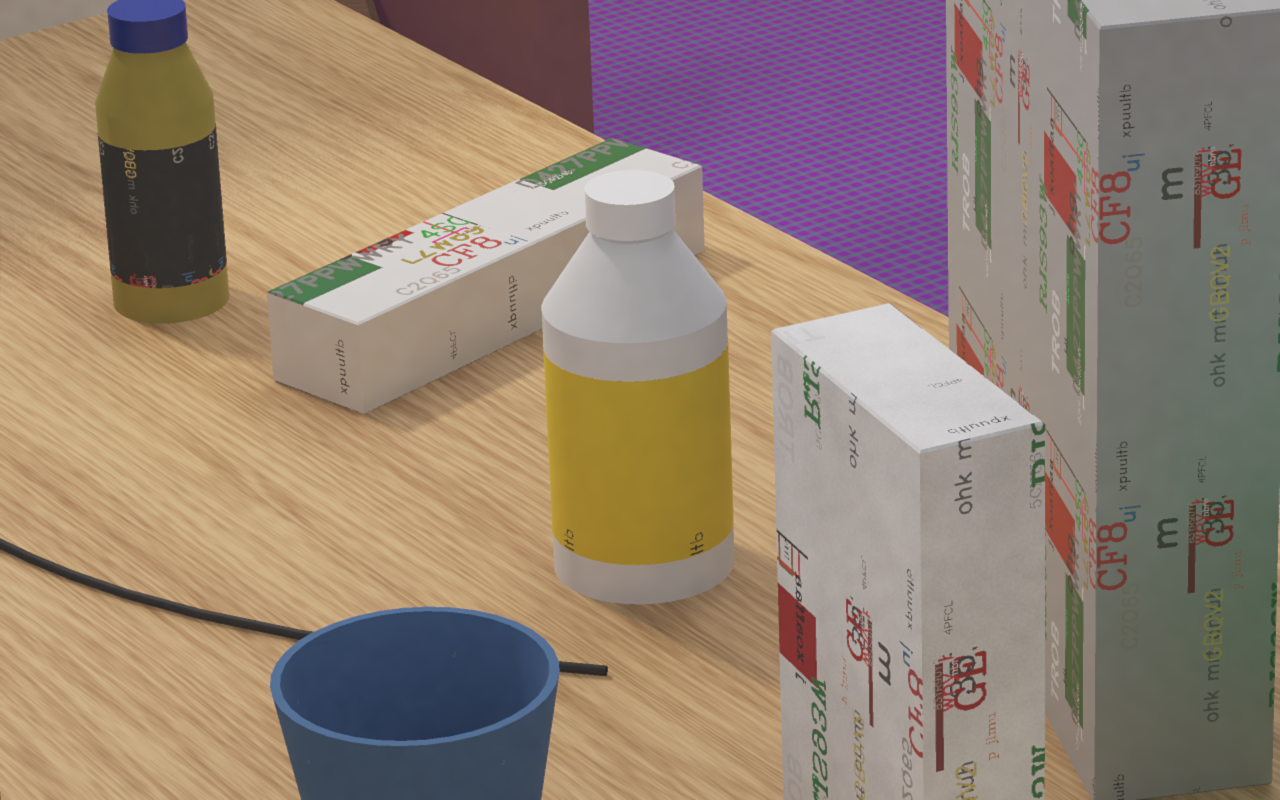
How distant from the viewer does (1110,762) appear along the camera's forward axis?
1.443 meters

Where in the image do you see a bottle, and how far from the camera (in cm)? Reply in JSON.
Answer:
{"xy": [638, 404], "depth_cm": 155.0}

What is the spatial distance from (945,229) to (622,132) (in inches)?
13.35

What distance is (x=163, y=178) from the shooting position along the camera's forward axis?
1.782 metres

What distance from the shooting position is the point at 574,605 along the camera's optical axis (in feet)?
5.194

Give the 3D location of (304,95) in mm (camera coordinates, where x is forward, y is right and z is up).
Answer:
(2023, -146, 132)

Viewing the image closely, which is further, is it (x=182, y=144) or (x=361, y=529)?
(x=182, y=144)

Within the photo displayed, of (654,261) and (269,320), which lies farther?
(269,320)

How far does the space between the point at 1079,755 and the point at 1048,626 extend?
4.6cm

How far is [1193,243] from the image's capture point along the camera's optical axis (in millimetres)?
1373

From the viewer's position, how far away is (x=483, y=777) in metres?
1.359

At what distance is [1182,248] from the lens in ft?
4.505

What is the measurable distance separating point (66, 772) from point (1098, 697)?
332 millimetres

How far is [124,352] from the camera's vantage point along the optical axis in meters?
1.785

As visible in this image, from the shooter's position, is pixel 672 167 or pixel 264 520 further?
pixel 672 167

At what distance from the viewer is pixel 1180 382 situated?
1392 millimetres

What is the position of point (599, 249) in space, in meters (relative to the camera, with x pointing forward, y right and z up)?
(1.549, -0.013, 0.050)

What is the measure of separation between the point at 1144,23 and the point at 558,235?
47.7cm
